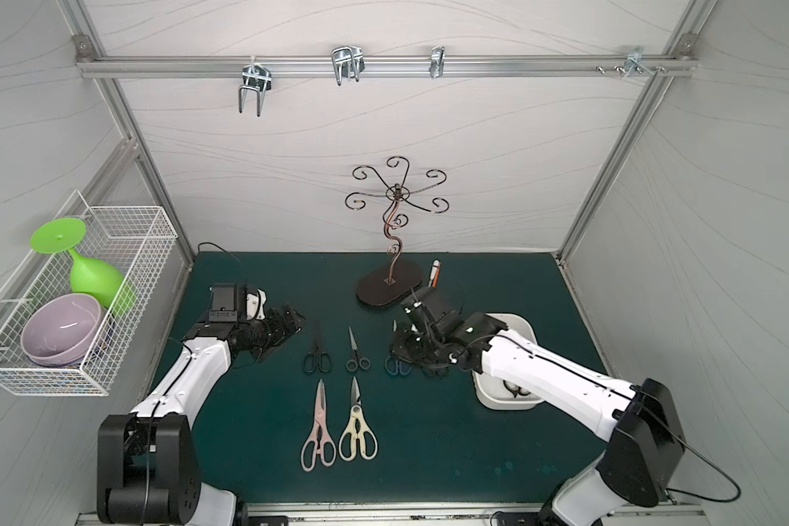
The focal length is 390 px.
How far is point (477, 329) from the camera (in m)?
0.593
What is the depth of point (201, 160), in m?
1.011
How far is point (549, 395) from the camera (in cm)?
51.2
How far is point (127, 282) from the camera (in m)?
0.655
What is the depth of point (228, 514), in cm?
63.6
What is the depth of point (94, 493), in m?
0.831
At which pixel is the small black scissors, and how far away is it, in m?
(365, 363), 0.994 m
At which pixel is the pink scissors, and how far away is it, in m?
(322, 444), 0.864 m
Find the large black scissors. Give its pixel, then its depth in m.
(318, 359), 0.997 m
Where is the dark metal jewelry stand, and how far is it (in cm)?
(390, 284), 114.7 cm
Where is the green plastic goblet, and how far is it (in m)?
(116, 294), 0.627 m
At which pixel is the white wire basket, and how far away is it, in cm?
(74, 309), 62.2 cm
